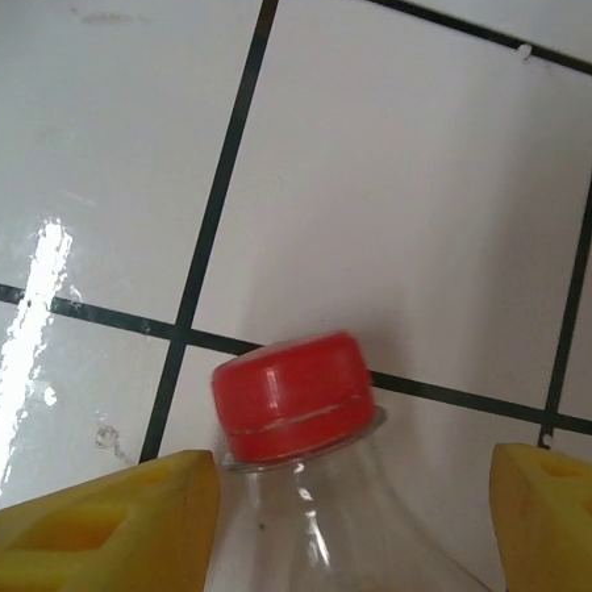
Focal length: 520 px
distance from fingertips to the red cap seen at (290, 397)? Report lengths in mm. 19 mm.
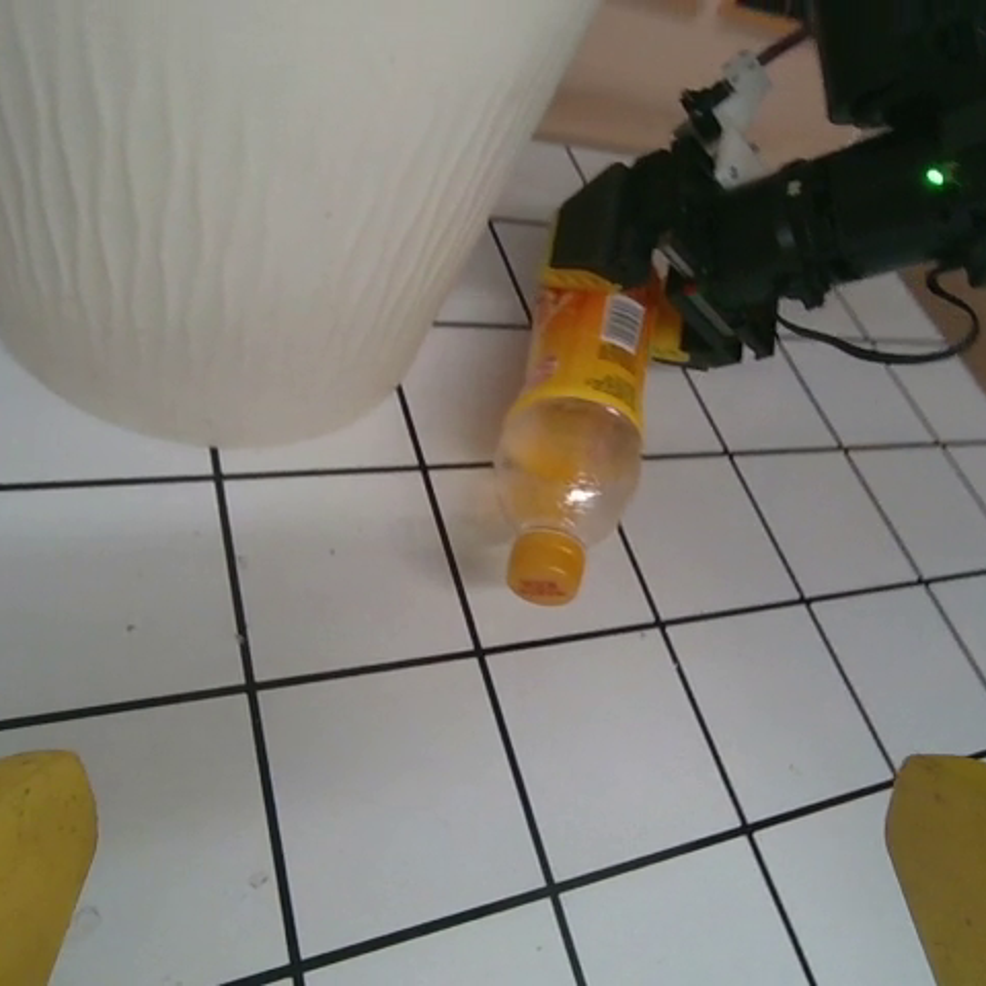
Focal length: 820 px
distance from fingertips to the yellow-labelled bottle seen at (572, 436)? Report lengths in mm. 261 mm.
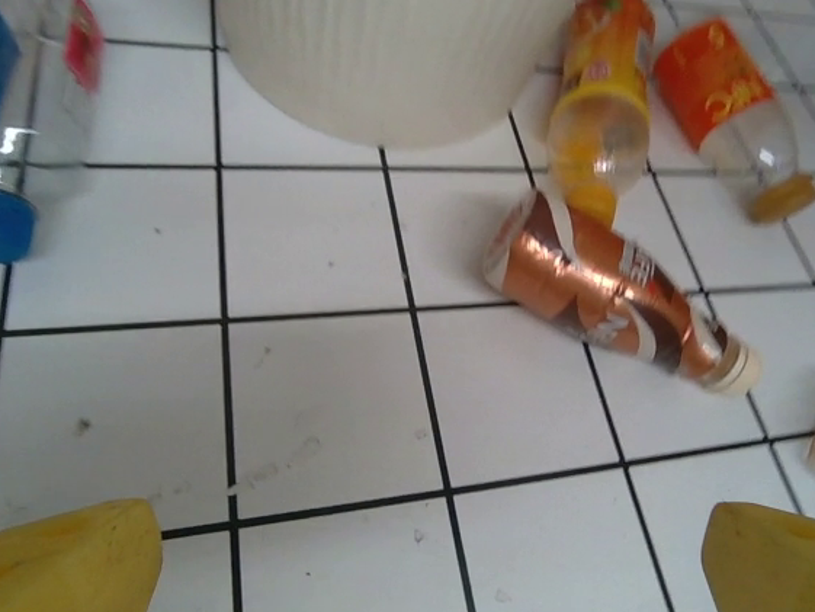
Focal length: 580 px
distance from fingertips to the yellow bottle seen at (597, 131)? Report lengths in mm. 323 mm.
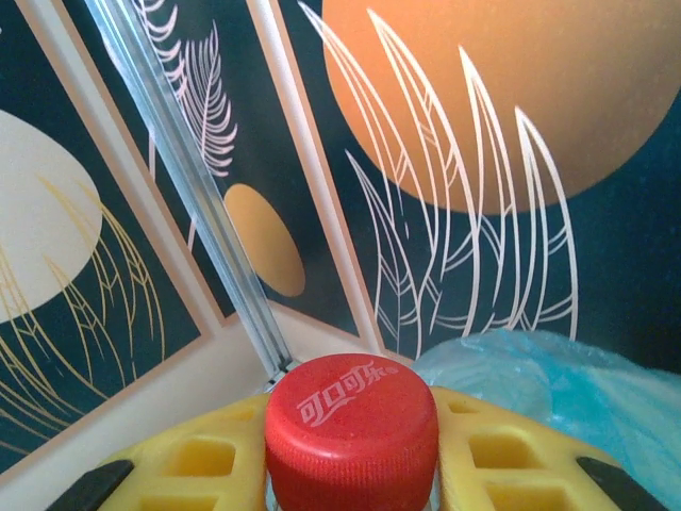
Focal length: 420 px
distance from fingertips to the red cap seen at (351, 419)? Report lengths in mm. 27 mm.
